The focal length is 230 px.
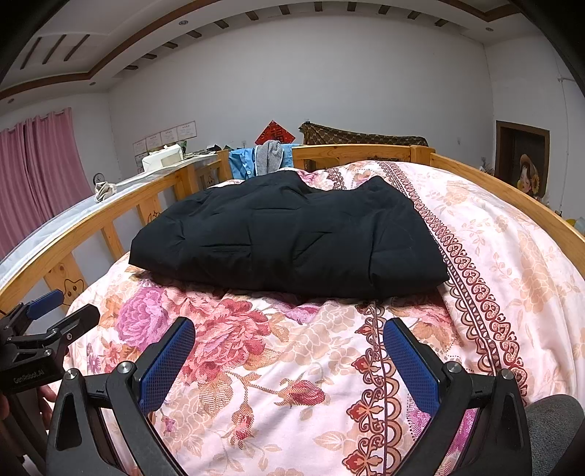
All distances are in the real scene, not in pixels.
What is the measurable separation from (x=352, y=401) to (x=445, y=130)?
2834mm

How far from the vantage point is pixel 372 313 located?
0.234 m

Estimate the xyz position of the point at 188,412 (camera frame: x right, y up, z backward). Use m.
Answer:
(-0.086, -0.137, -0.143)

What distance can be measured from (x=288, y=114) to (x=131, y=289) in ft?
7.702

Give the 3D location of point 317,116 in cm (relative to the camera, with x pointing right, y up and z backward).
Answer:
(30.7, 143.3, -203.1)

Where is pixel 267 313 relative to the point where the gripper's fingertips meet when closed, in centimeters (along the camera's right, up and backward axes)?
(-2.5, -3.2, -12.2)

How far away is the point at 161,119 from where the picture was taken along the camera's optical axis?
2166 millimetres

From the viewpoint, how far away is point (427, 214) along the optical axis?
385mm

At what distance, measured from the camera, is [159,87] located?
6.303 feet

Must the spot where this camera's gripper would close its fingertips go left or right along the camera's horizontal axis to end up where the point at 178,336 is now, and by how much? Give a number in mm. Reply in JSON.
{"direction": "left", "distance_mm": 52}

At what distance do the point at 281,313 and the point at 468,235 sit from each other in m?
0.300

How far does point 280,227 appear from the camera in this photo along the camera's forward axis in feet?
0.878

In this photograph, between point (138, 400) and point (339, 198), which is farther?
point (339, 198)

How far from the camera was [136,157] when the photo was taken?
2.468 m

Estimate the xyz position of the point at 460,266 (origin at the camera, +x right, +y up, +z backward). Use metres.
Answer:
(0.227, -0.017, -0.232)

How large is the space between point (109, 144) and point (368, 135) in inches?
137.58

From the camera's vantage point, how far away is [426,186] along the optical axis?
0.440 metres

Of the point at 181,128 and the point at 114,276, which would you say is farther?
the point at 181,128

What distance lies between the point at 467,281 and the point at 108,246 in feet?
2.633

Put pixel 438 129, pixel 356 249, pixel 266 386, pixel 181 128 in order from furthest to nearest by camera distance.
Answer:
pixel 181 128
pixel 438 129
pixel 356 249
pixel 266 386

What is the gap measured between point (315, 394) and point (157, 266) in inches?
11.15

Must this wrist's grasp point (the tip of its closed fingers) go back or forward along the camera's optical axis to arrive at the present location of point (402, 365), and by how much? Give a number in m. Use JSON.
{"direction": "back", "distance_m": 0.048}

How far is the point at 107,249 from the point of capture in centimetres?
50.2

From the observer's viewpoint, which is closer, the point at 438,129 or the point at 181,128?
the point at 438,129

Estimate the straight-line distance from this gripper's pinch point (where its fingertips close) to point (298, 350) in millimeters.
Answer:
82

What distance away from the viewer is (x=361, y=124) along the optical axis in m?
2.000

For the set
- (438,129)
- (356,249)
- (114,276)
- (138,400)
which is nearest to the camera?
(138,400)
